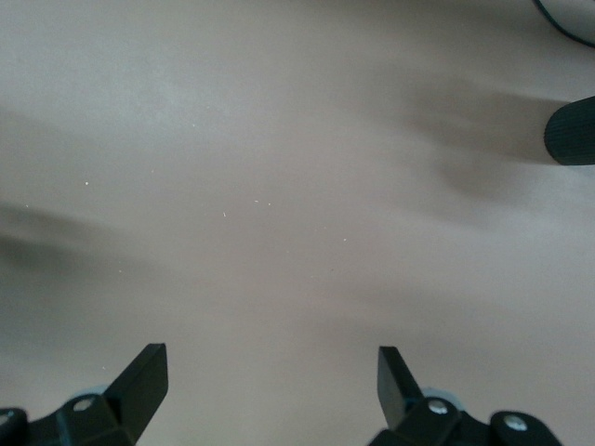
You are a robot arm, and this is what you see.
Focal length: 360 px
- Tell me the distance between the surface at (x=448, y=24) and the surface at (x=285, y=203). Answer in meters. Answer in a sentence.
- The segment joining the surface at (x=448, y=24) and the surface at (x=285, y=203) has a length of 0.363 metres.
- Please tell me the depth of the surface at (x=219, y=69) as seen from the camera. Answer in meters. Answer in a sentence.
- From where the picture was taken, the surface at (x=219, y=69) is about 0.542 metres away.
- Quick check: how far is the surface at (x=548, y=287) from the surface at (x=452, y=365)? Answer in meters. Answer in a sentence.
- Measured in 3D, the distance from the surface at (x=548, y=287) to the surface at (x=452, y=365) is 0.202 metres.
